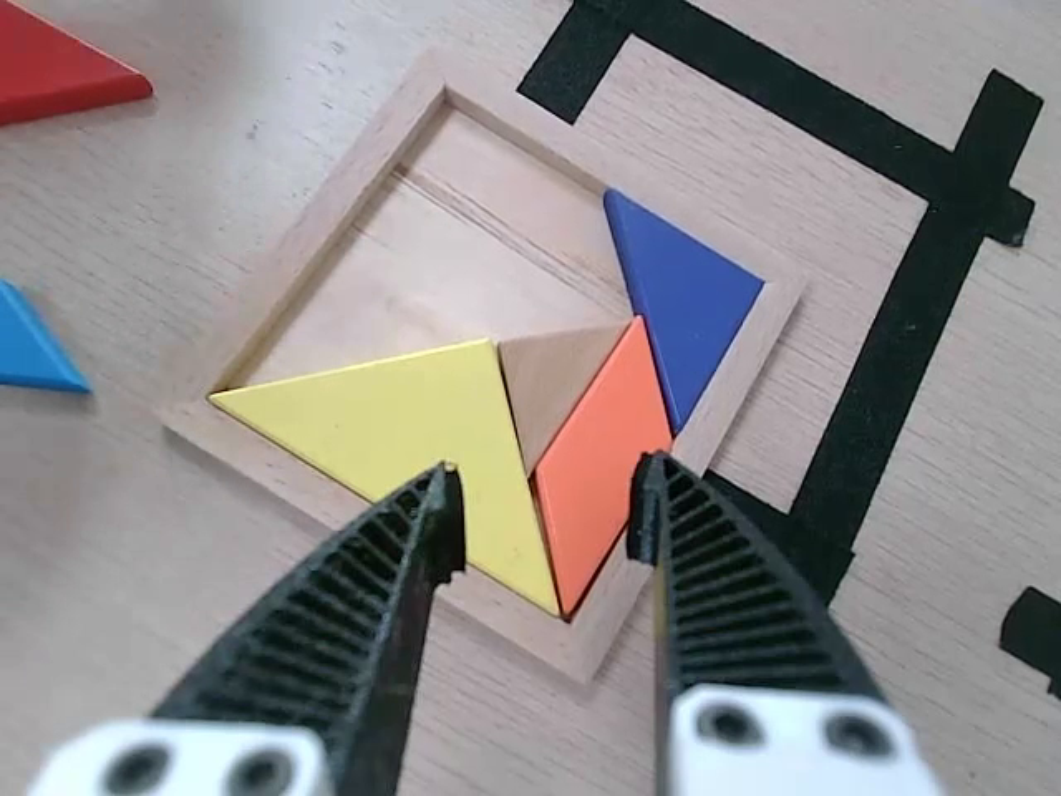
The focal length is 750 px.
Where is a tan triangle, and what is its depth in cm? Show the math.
Position in the image: (551, 368)
Edge pixels: (499, 348), (578, 399)
Span in the image = √((578 − 499)² + (399 − 348)²) = 94 px
Actual span ≈ 2.4 cm
Depth = focal length × actual span / span in the image = 750 × 2.4 / 94 = 19.1 cm
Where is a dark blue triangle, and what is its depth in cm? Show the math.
Position in the image: (693, 297)
Edge pixels: (638, 313), (753, 276)
Span in the image = √((753 − 638)² + (313 − 276)²) = 121 px
Actual span ≈ 3.3 cm
Depth = focal length × actual span / span in the image = 750 × 3.3 / 121 = 20.5 cm
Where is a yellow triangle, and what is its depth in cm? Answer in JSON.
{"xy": [373, 423], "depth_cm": 18.1}
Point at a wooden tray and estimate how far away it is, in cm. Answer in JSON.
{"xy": [455, 228], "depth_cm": 20.0}
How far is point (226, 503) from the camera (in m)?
0.18
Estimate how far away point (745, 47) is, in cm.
22.4
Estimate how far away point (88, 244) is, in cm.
19.1
